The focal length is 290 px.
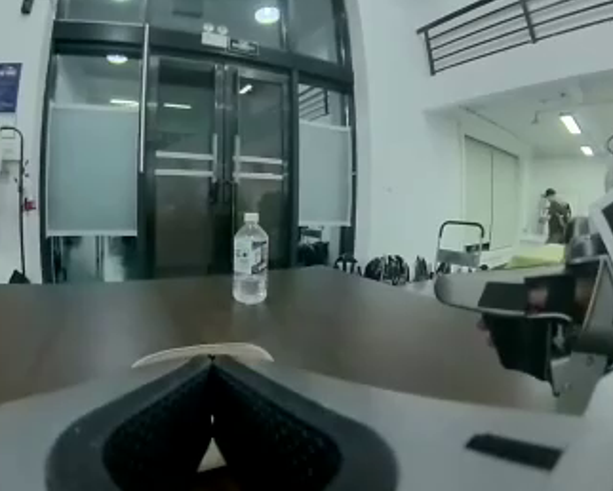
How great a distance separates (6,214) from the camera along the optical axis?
4.569 feet

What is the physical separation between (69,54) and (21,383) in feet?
10.11

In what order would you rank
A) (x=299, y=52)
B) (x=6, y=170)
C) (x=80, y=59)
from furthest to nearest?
(x=299, y=52), (x=80, y=59), (x=6, y=170)

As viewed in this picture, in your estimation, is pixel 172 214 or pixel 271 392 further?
pixel 172 214

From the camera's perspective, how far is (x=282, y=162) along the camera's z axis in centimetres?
310.1

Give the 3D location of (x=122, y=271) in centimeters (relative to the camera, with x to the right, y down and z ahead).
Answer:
(-173.6, 29.5, 239.6)

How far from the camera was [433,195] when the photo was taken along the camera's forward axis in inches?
161.98

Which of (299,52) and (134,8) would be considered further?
(299,52)

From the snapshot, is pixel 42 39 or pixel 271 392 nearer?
pixel 271 392

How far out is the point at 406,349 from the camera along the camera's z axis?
1.578 feet

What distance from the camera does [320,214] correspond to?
3.50m

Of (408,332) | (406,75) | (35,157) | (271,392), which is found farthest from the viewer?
(406,75)

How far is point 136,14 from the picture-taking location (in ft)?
6.55

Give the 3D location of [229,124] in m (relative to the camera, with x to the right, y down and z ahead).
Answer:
(-0.731, -1.234, 2.695)

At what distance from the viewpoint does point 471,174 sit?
15.838ft

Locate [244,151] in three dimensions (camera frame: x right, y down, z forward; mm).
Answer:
(-603, -975, 2831)

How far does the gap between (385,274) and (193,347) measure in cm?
303.0

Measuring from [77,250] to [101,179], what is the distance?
74.5 centimetres

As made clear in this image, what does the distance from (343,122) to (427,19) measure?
228.4 centimetres

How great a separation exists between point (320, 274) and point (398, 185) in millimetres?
3063

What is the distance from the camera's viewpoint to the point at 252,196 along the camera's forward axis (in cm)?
294.9

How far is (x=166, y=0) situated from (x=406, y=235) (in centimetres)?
396.4

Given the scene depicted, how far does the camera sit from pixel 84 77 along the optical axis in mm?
1851
